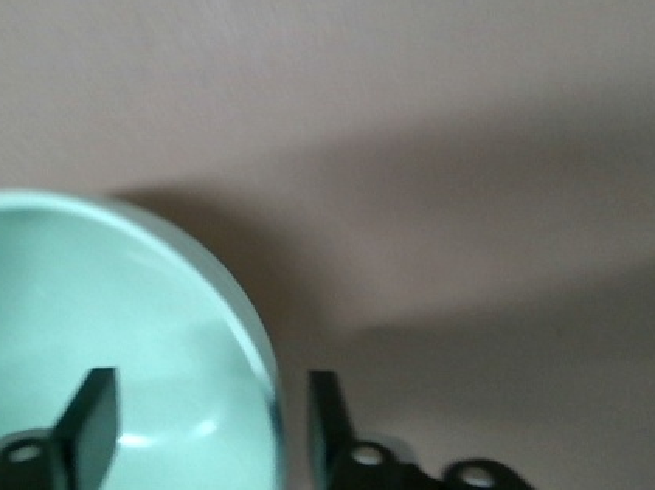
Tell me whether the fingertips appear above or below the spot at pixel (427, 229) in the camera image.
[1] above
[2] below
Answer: [2] below
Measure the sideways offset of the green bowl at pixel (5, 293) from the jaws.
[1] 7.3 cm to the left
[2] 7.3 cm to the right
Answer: [1] 7.3 cm to the left
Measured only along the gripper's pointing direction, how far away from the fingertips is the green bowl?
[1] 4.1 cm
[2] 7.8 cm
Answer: [1] 4.1 cm
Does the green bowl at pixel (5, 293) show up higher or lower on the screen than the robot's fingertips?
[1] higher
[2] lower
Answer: [1] higher
